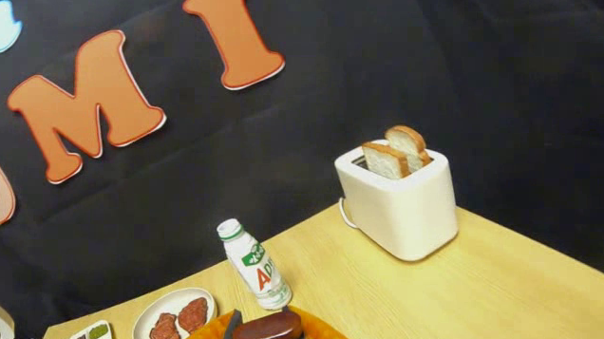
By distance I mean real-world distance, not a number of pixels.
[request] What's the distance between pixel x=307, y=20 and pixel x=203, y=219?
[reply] That's roughly 646 mm.
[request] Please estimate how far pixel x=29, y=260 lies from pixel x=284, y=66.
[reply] Looks like 982 mm.
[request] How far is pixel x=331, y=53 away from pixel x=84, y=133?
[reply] approx 656 mm
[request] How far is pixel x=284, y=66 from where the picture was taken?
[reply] 711 mm, roughly.
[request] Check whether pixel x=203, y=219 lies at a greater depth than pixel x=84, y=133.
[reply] Yes
